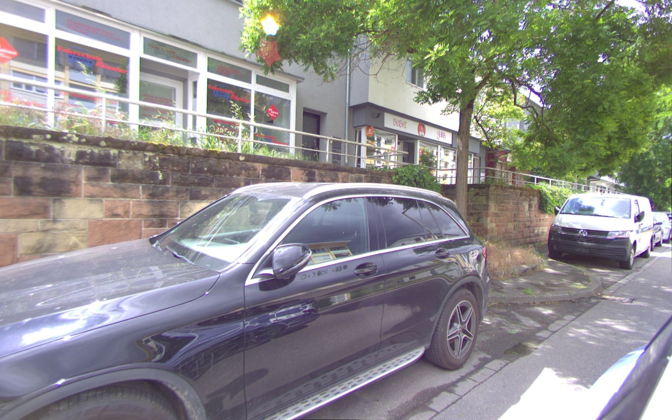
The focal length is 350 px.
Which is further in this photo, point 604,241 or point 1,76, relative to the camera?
point 604,241

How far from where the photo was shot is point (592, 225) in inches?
358

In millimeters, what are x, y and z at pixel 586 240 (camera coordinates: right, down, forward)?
(6650, 868, 9074)

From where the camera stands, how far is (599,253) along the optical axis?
29.1 feet

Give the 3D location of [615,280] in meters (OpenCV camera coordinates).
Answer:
(5.89, 1.49, 7.22)

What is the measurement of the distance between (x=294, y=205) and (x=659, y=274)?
9870 mm

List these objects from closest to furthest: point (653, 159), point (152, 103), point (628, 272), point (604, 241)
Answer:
point (152, 103)
point (628, 272)
point (604, 241)
point (653, 159)

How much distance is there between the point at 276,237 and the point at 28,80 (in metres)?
2.75

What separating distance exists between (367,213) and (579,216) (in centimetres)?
942

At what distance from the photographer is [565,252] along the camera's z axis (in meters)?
10.3

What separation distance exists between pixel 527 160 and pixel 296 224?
10962 mm

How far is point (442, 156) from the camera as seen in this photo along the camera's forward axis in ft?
53.8

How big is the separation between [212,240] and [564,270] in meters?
7.29

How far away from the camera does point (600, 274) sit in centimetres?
781

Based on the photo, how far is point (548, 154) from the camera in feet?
19.3

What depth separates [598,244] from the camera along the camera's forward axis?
29.2 ft

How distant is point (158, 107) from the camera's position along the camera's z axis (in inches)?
162

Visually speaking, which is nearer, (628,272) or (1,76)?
(1,76)

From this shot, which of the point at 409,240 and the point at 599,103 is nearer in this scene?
the point at 409,240

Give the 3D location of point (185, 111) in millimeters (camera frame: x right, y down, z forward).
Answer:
(-1780, -1108, 4227)

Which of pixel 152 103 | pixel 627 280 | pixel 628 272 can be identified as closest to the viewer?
pixel 152 103

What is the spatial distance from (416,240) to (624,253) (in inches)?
330

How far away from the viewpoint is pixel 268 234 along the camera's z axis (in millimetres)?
3504
